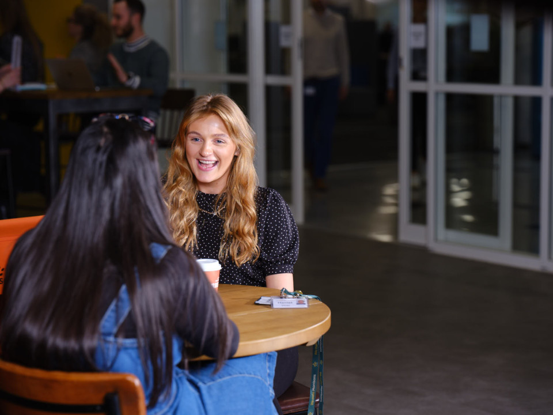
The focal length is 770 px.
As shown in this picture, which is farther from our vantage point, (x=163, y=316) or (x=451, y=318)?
(x=451, y=318)

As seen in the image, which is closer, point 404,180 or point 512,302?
point 512,302

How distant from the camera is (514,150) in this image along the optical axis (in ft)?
16.1

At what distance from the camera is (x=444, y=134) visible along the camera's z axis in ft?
17.2

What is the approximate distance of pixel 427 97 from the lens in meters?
5.27

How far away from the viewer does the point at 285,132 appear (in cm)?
645

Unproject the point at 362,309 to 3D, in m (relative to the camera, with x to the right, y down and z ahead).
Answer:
(0.45, 0.54, 4.05)

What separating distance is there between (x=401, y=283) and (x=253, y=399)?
3011 mm

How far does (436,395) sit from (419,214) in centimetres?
268

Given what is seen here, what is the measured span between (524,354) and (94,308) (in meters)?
2.53

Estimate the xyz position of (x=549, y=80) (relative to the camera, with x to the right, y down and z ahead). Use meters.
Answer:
(1.63, -0.76, 4.61)

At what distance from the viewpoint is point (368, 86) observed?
1659 cm

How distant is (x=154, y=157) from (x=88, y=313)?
32 cm

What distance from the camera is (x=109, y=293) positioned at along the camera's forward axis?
1.34 metres

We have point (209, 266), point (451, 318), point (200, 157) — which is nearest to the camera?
point (209, 266)

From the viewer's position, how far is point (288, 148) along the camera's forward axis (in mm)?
6469

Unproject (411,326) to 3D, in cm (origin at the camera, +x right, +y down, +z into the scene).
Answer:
(66, 58, 377)

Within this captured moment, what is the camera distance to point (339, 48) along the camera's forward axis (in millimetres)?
7219

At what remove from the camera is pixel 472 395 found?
116 inches

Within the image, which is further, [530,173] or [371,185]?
[371,185]

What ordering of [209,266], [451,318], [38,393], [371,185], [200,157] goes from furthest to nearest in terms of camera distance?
[371,185], [451,318], [200,157], [209,266], [38,393]

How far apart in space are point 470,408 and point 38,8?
6.57 meters

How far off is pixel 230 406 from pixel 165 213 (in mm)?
421
